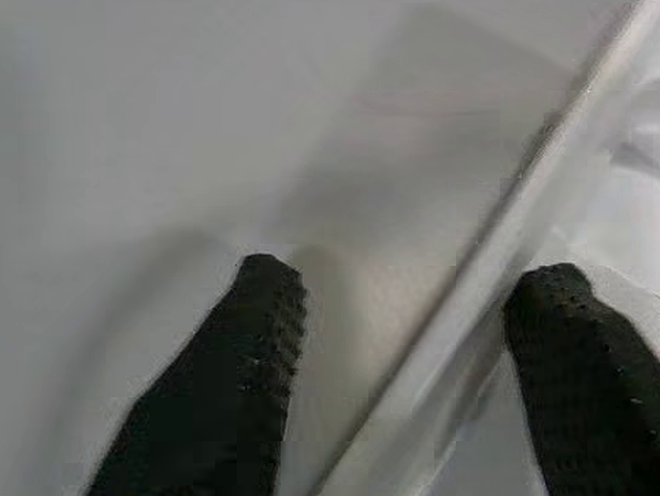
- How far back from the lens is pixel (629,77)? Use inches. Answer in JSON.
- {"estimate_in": 3.6}
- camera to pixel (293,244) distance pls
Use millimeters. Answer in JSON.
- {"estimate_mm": 118}
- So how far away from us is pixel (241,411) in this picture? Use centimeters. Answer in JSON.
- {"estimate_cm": 6.2}
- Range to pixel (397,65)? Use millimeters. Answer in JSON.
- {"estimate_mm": 134}
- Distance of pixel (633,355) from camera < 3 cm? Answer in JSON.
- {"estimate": false}
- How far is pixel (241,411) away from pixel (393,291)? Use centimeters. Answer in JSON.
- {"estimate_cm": 5.9}
